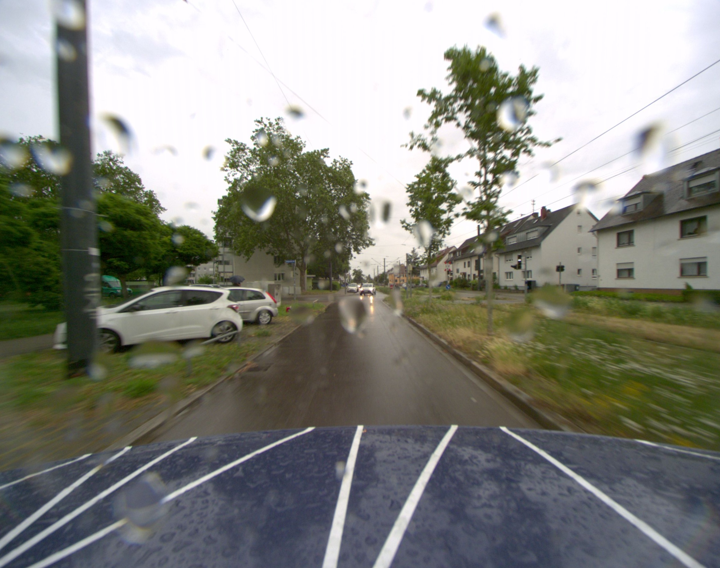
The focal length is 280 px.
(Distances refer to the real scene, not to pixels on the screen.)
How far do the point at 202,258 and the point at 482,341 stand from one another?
1571cm

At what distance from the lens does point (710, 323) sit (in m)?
8.87

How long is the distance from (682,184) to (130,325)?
35122 mm

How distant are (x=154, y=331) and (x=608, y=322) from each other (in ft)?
48.7

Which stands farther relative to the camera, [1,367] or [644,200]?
[644,200]

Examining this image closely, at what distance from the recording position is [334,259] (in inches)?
1434

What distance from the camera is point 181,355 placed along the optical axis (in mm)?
6494

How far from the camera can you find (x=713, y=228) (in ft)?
59.8

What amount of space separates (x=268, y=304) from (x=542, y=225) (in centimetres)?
3853

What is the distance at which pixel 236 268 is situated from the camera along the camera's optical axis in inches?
1604

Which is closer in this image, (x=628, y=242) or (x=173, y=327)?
(x=173, y=327)

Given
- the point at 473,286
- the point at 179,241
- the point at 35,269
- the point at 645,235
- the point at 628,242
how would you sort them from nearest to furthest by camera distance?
the point at 35,269 < the point at 179,241 < the point at 645,235 < the point at 628,242 < the point at 473,286

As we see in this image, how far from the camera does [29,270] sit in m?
10.4

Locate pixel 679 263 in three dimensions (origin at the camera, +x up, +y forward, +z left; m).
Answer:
(1.51, 20.18, -23.11)

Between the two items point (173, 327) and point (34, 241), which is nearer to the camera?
point (173, 327)

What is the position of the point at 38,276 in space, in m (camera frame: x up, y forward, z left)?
(0.30, 10.74, 12.40)

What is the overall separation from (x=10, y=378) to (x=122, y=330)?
5.43ft

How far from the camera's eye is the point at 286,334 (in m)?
9.44

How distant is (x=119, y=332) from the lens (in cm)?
597

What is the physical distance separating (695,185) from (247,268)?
151 ft

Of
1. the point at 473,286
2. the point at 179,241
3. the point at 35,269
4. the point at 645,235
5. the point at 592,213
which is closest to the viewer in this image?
the point at 35,269

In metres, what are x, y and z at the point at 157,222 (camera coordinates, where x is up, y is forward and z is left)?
(2.62, 12.00, 8.74)

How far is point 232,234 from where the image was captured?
3625 cm
